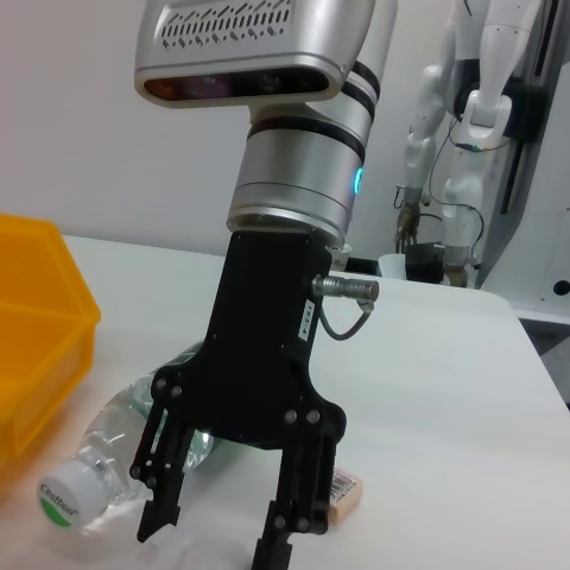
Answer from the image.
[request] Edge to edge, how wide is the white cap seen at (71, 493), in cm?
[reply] Approx. 3.2 centimeters
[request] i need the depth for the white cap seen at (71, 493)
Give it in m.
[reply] Approx. 0.343 meters
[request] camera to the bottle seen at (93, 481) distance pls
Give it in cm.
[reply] Approx. 35.2 centimeters
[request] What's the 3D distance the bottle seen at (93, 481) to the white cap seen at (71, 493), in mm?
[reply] Approx. 13 millimeters
